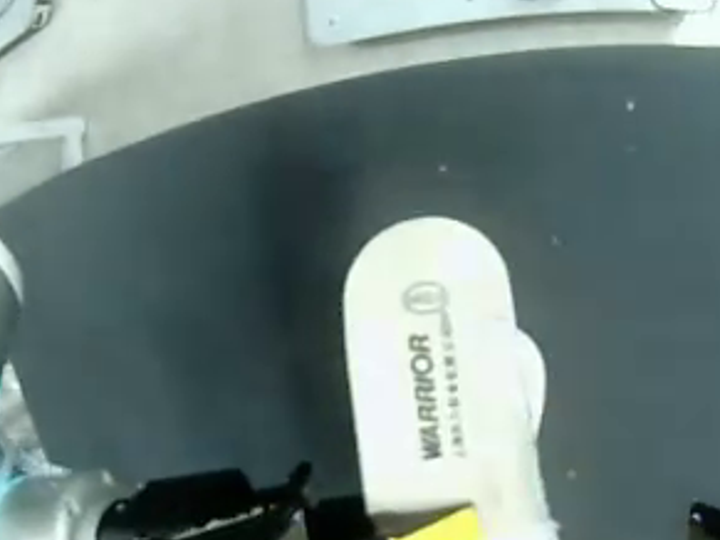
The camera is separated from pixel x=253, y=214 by 0.38 m.
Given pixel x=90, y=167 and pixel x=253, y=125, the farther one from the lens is pixel x=90, y=167.
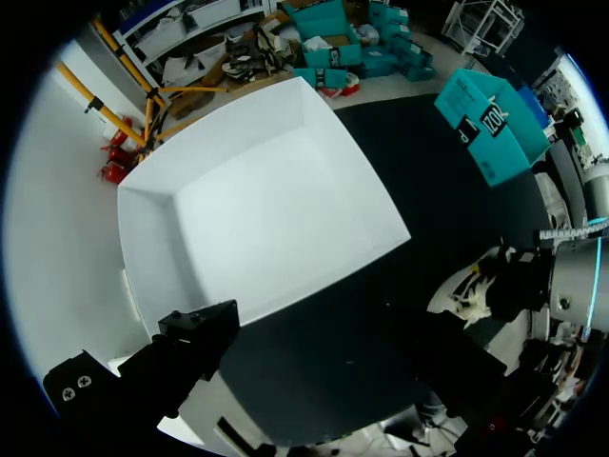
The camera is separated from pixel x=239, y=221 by 0.36 m.
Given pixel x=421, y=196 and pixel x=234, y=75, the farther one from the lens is pixel x=234, y=75.
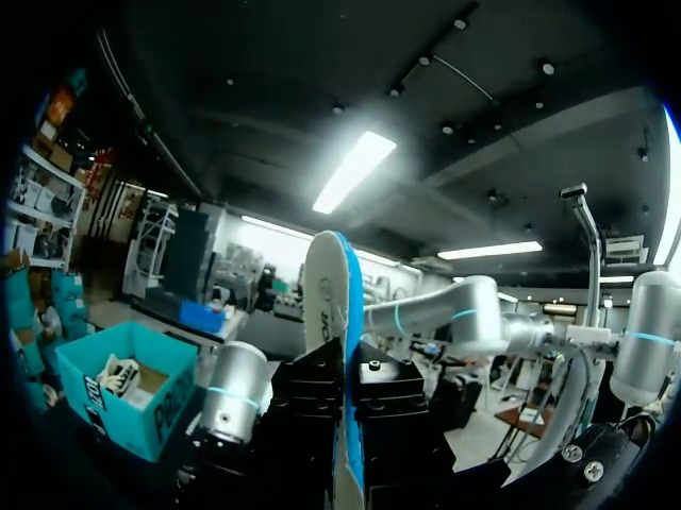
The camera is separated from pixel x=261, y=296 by 4.15 m.
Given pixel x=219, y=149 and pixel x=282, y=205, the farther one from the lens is pixel x=282, y=205.
